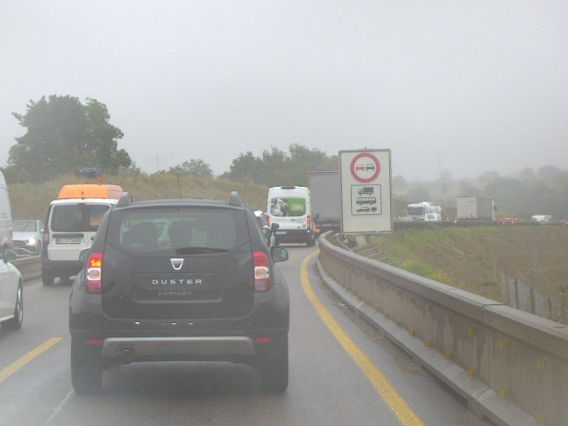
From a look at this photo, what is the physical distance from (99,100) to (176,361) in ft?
6.94

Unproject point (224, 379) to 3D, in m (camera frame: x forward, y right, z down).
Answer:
(14.00, -0.47, 1.29)

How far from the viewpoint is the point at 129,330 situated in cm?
1401

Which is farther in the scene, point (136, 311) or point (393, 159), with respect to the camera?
point (393, 159)

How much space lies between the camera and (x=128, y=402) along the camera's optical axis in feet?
45.9

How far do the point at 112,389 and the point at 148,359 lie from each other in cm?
38

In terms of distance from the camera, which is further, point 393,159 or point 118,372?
point 393,159

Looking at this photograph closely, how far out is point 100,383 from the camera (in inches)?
551

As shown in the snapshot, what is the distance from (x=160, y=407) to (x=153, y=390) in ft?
0.51

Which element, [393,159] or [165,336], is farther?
[393,159]

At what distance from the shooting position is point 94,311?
14050 mm

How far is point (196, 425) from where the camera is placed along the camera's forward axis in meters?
13.9

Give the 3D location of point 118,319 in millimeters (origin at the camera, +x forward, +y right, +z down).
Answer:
(14051, -1301, 828)

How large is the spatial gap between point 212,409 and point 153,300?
39.3 inches

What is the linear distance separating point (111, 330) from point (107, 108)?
5.64 ft

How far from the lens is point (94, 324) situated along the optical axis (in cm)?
1402

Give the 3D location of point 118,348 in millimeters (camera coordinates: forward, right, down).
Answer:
(13963, -1291, 1052)

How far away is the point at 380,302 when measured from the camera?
24.0 meters

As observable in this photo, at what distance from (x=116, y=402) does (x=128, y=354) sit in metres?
0.39

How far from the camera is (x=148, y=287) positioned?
45.7ft

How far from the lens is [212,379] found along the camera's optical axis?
14061mm
